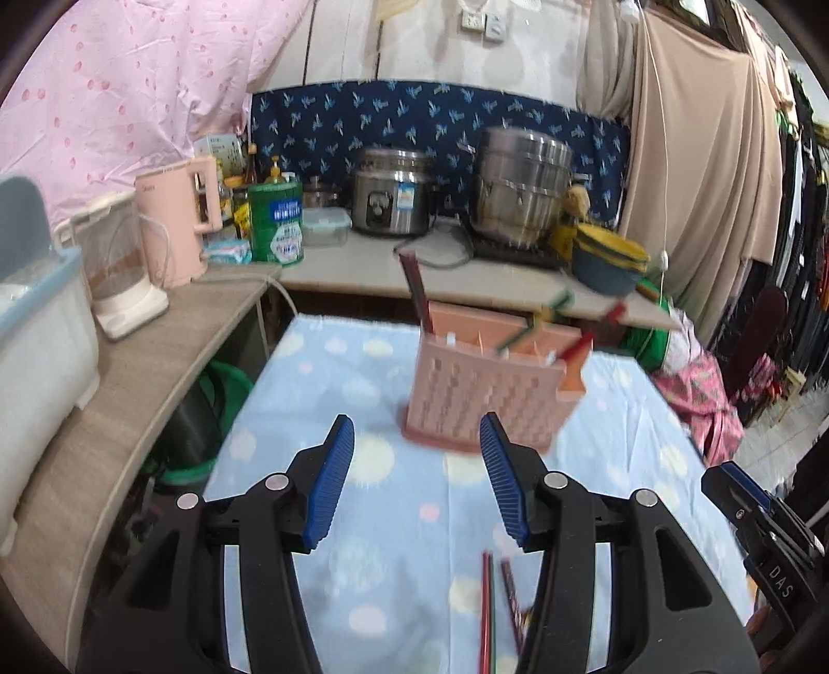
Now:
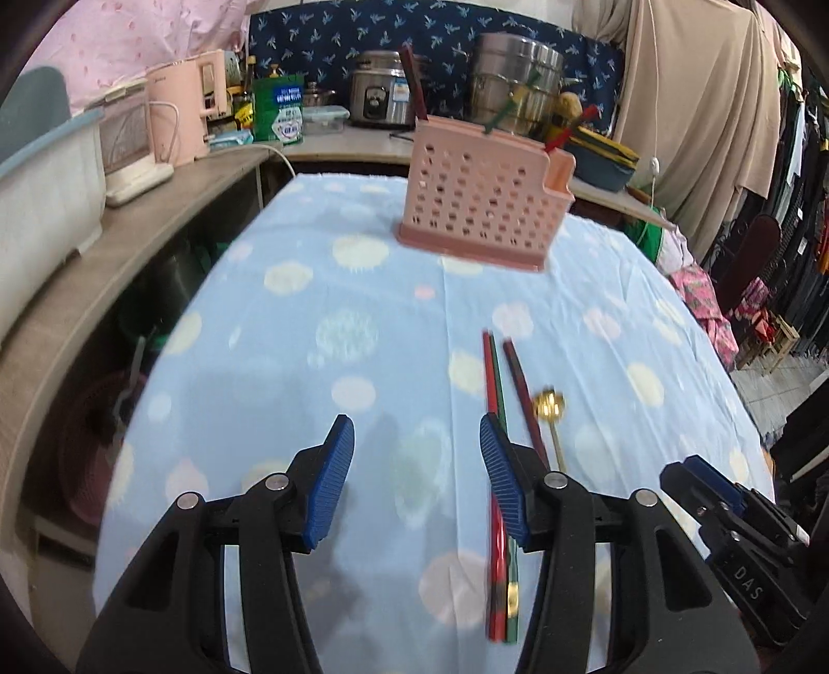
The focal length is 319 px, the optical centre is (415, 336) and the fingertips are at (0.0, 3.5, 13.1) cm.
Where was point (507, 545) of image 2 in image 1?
out of view
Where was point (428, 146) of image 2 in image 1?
[436, 361]
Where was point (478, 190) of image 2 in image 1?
[487, 401]
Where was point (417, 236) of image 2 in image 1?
[422, 437]
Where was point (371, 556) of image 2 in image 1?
out of view
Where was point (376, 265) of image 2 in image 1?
[382, 480]
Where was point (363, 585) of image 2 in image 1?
out of view
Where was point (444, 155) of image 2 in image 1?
[451, 372]
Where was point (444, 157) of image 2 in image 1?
[452, 374]
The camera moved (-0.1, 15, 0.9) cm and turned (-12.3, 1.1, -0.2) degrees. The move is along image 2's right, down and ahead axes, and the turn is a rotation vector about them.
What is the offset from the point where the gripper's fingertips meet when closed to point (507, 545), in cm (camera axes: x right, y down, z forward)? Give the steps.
Match in image 1: out of view, so can't triangulate
Depth ≈ 15.3 cm
Right of the camera ≈ 5.4 cm
Down from the camera ≈ 12.3 cm
From the fingertips = (right, down, depth) - fingertips = (5.4, 12.3, 15.3) - (0.0, 3.5, 13.1) = (5.4, 8.8, 2.2) cm
Between the fingers? no
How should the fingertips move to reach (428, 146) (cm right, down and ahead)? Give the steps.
Match in image 1: (436, 361)
Lens distortion: too large to triangulate
Depth ≈ 27.9 cm
Right of the camera ≈ 1.3 cm
Down from the camera ≈ -19.0 cm
From the fingertips = (right, down, depth) - fingertips = (1.3, -19.0, 27.9) - (0.0, 3.5, 13.1) = (1.3, -22.5, 14.8) cm
Between the fingers? no
